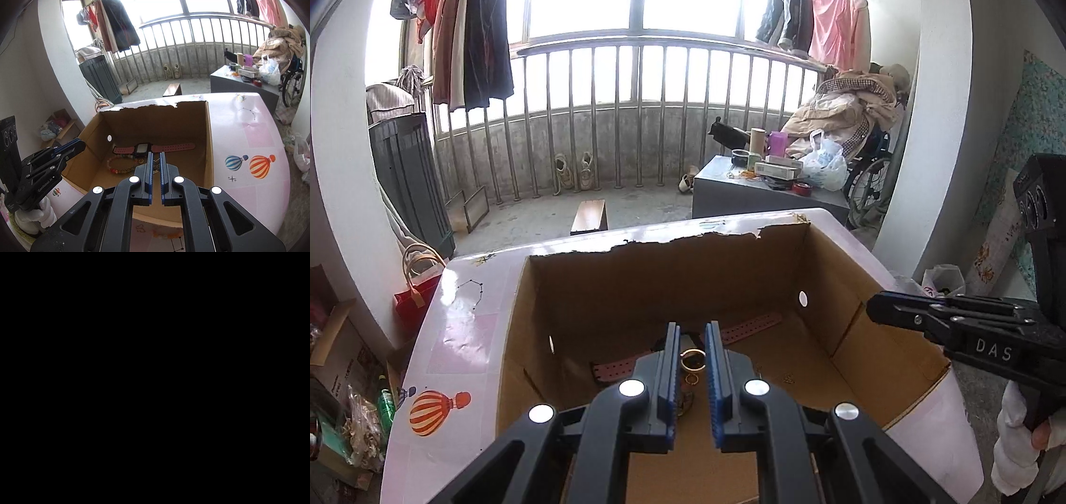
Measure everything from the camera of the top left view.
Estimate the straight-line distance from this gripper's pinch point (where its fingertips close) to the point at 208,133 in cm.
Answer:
8.6

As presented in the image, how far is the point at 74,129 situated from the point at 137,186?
4.180ft

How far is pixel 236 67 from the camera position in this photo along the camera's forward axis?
69.7 centimetres

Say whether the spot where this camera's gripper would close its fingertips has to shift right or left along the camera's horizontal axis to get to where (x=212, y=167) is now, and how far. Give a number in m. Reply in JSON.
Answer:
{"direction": "right", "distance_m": 0.060}

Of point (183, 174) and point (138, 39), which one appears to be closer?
point (183, 174)

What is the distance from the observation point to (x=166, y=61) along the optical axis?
1.695 meters

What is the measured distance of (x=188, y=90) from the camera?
58.01 inches

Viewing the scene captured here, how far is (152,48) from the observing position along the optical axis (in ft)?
5.193

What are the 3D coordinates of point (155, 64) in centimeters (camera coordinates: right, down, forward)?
(-5.5, -103.9, 178.5)

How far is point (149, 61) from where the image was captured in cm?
175.9

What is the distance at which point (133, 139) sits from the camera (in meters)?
0.347

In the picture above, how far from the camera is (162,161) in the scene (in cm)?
10.3

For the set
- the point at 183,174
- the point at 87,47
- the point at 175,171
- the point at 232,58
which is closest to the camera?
the point at 175,171

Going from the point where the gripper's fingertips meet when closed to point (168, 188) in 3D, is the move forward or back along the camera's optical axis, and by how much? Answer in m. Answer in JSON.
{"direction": "back", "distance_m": 0.056}

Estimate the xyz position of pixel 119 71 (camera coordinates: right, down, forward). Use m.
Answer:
(-0.733, -1.070, 2.004)

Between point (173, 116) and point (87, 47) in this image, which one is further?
point (87, 47)

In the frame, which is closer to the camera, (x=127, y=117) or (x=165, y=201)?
(x=165, y=201)

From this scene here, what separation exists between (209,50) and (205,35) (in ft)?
0.819

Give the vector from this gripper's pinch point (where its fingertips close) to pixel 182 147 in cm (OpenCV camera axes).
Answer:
(5.7, 1.2, 15.5)

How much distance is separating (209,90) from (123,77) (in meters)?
1.590

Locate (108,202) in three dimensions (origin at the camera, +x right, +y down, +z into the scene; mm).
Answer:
(-32, 48, 61)

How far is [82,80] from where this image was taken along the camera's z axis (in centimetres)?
92.4

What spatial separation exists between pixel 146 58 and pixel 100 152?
6.109ft

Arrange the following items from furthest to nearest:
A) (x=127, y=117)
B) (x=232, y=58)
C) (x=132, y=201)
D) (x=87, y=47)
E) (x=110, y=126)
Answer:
(x=87, y=47), (x=232, y=58), (x=110, y=126), (x=127, y=117), (x=132, y=201)

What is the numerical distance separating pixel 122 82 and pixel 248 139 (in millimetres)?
2295

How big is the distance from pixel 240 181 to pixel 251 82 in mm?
720

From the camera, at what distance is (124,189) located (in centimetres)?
6.7
